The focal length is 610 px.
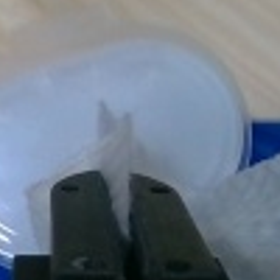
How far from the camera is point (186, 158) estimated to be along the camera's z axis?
17.5 cm

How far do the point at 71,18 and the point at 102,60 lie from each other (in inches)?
2.54

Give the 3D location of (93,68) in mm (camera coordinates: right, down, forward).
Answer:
(-14, -20, 173)

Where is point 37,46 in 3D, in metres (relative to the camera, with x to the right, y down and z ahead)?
(-0.039, -0.035, 0.227)

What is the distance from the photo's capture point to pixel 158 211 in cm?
9.6

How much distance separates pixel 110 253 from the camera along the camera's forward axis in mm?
83

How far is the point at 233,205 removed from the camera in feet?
0.416

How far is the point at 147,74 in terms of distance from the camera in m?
0.175

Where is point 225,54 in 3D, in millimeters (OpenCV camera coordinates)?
(30, -31, 233)

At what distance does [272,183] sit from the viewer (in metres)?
0.128

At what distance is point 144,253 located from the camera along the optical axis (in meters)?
0.083

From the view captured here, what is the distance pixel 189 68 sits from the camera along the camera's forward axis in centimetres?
17.6

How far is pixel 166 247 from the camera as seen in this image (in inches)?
3.31
